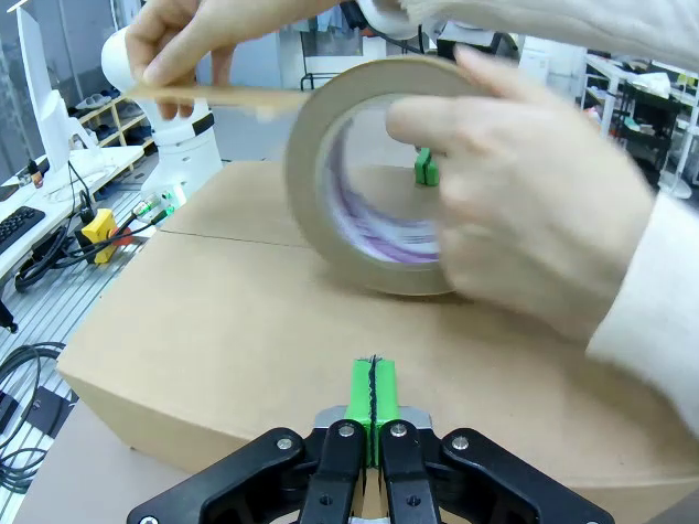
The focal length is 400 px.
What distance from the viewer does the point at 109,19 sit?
2.44 meters

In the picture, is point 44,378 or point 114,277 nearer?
point 44,378

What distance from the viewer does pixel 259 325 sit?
0.648 feet

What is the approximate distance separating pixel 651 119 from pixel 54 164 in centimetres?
306.8

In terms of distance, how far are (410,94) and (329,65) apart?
4.06m

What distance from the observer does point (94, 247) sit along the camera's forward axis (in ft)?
2.07

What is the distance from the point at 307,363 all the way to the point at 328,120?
11.1 cm

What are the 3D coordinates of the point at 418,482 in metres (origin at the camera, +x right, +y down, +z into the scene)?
(0.016, 0.052, 0.083)

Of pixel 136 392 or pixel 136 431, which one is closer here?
pixel 136 392

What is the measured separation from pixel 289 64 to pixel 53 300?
355.7 cm

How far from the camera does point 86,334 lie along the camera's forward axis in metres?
0.20

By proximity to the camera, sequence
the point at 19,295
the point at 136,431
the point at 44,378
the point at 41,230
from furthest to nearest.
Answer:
the point at 41,230 → the point at 19,295 → the point at 44,378 → the point at 136,431

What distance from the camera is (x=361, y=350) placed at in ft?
0.60

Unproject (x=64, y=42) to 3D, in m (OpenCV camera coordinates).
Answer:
(-2.138, -1.665, 2.126)

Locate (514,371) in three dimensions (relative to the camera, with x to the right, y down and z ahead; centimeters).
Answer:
(7.4, 4.9, 16.6)

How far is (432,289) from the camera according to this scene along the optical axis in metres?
0.20

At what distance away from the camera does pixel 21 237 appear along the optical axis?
66.0cm

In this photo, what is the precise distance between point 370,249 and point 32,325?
0.68 m

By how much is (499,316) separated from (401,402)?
7.2 centimetres

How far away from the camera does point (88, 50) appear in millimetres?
2383

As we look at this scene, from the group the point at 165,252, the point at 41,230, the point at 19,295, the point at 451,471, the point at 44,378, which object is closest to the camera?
the point at 451,471

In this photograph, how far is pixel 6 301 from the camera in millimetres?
597

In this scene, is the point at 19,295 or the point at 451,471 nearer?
the point at 451,471
